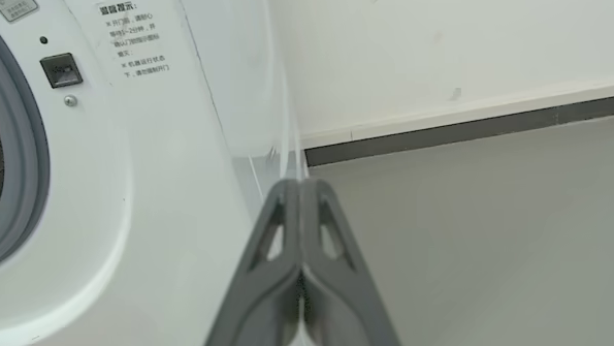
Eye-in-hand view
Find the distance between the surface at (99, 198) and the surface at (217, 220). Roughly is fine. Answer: roughly 4 inches
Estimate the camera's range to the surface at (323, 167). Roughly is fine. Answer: roughly 43 inches
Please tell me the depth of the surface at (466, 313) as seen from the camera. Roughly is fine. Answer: roughly 28 inches
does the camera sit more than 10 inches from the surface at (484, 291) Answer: yes
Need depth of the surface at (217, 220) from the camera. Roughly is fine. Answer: roughly 15 inches
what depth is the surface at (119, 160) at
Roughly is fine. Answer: roughly 15 inches
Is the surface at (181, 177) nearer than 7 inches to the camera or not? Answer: no
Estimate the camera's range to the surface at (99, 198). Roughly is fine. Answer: roughly 16 inches
